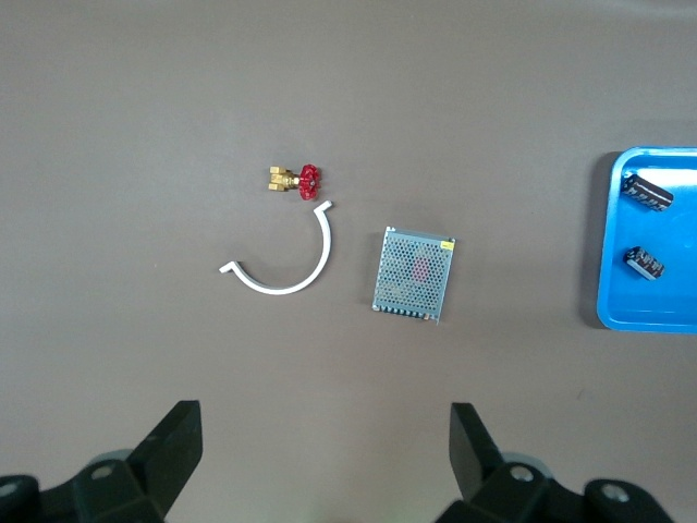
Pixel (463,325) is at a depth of 25.9 inches.
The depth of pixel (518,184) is 24.6 inches.
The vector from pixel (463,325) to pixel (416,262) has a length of 5.3 inches.
